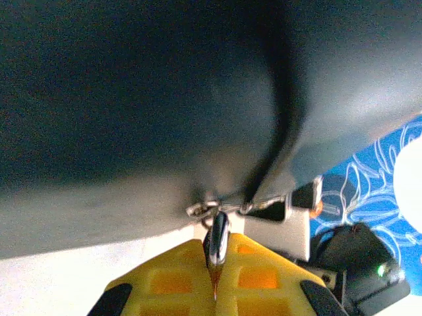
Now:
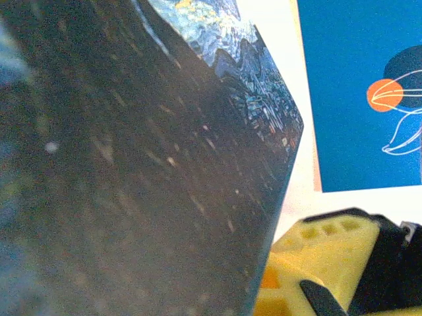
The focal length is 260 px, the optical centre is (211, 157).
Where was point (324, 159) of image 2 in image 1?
hidden
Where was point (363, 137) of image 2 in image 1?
hidden
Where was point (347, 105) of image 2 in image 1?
hidden
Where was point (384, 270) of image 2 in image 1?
out of view
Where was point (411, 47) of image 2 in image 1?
[330, 175]
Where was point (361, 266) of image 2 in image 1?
out of view
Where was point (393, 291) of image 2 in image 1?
out of view
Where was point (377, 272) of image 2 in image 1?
out of view
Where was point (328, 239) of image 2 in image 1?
out of view
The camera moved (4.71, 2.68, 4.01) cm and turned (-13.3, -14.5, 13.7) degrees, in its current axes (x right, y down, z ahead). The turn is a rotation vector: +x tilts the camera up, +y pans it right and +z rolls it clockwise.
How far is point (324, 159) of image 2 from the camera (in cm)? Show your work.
Match in image 1: hidden, so can't triangulate
Estimated depth ≈ 55.2 cm
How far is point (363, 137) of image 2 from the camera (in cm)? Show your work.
Match in image 1: hidden, so can't triangulate
Estimated depth ≈ 51.9 cm
